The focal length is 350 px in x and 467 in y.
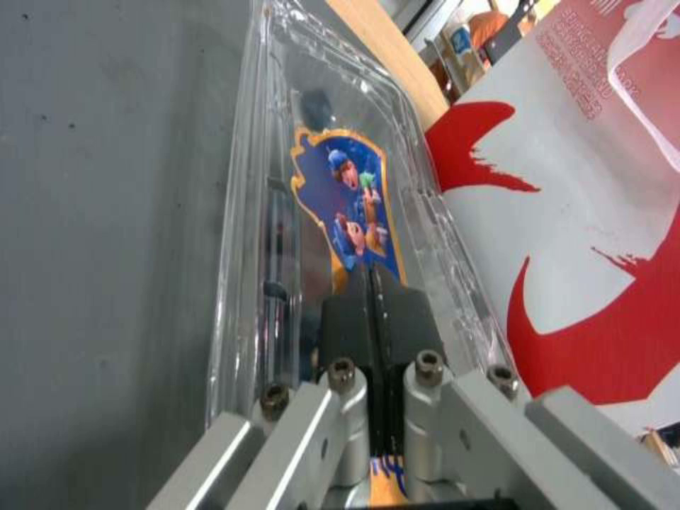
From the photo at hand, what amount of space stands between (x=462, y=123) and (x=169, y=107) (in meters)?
0.323

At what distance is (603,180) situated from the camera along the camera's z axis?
26.8 centimetres

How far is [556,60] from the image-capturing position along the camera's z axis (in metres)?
0.312

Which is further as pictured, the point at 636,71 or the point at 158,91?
the point at 636,71

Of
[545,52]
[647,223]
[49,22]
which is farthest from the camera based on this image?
[545,52]

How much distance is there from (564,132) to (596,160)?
33 millimetres

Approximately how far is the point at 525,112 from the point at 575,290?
132 millimetres

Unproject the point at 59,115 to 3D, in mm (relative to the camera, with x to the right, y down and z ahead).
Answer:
(-80, -31, 97)

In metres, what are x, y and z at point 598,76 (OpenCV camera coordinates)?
(0.215, -0.115, 0.283)

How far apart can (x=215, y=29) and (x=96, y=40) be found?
2.74 inches

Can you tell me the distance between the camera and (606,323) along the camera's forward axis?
263 mm

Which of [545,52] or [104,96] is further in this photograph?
[545,52]

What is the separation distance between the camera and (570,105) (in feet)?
0.966

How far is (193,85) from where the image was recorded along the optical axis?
0.145m

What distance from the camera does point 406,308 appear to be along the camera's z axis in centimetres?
12.3

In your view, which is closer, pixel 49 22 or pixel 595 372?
pixel 49 22

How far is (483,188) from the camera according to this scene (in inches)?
13.64

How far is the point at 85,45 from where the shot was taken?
11.2 centimetres

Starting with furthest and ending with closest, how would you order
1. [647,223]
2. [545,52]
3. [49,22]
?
[545,52]
[647,223]
[49,22]

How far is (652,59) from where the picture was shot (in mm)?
255

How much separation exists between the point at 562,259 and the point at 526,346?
0.063 meters

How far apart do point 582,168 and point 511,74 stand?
4.28 inches

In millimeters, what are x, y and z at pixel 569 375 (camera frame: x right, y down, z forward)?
(187, 70, 278)
